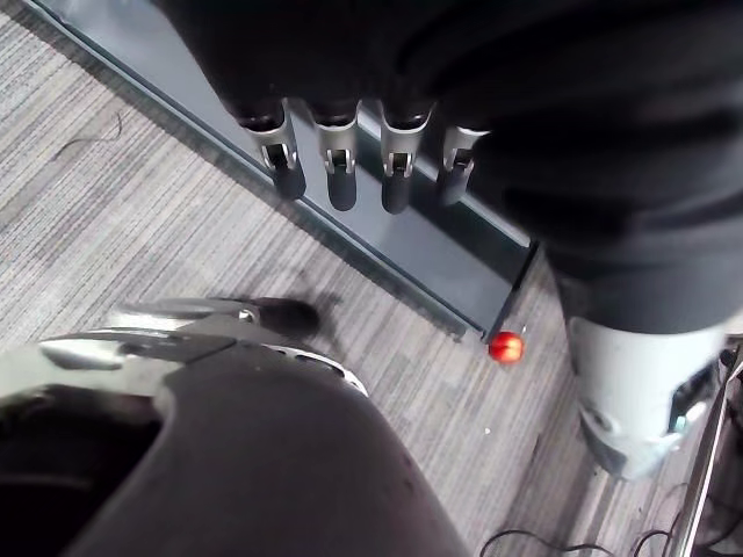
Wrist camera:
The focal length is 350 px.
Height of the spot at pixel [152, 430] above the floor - 47 centimetres.
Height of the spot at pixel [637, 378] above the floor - 52 centimetres.
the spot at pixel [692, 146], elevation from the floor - 56 centimetres.
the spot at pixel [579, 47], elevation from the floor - 55 centimetres.
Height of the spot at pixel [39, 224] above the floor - 0 centimetres.
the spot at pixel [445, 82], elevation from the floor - 54 centimetres.
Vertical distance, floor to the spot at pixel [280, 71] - 51 centimetres.
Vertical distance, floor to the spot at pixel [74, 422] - 46 centimetres.
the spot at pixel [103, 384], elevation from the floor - 45 centimetres.
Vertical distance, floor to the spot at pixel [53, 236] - 0 centimetres.
